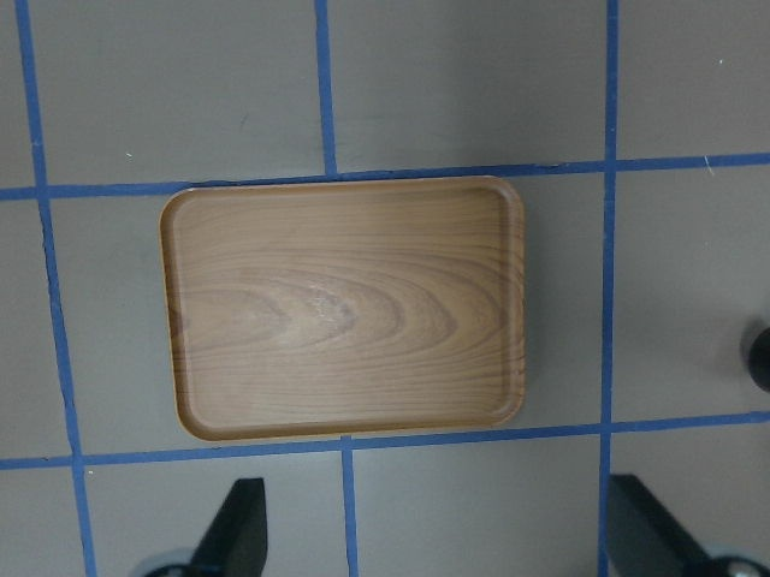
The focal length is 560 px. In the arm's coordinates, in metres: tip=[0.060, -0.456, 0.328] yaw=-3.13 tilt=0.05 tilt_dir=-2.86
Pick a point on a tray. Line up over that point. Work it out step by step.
Tray: at (341, 307)
Spot straight below the gripper: (387, 318)
Error right in the picture: about -0.041 m
Error up in the picture: about 0.010 m
Picture right, in the arm's axes = (cos(yaw), sin(yaw)) = (cos(-3.13), sin(-3.13)) = (-1.000, -0.012)
Picture up, in the arm's axes = (-sin(yaw), cos(yaw)) = (0.012, -1.000)
Move = error right * picture right + error up * picture up = -0.041 * (-1.000, -0.012) + 0.010 * (0.012, -1.000) = (0.041, -0.010) m
New position = tip + move = (0.060, -0.456) + (0.041, -0.010) = (0.101, -0.466) m
Distance to move = sqrt(0.041^2 + (-0.010)^2) = 0.042 m
Lined up to begin with (within 0.02 m)? 0.042 >= 0.02, so no
